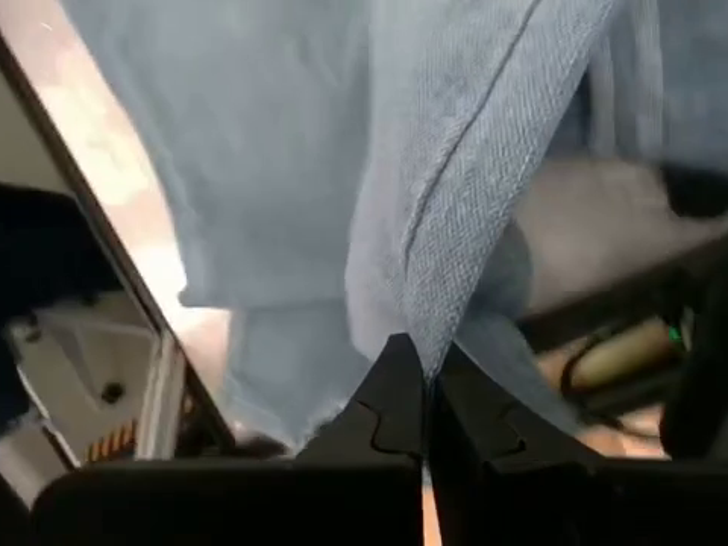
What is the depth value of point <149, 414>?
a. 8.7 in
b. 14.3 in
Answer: b
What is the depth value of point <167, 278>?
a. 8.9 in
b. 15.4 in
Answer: b
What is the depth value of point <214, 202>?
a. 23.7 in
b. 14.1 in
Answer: b
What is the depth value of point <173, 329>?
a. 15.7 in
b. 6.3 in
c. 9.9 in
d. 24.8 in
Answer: a
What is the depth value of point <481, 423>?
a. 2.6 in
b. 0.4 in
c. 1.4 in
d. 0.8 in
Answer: a
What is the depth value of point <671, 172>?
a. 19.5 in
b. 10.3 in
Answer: b
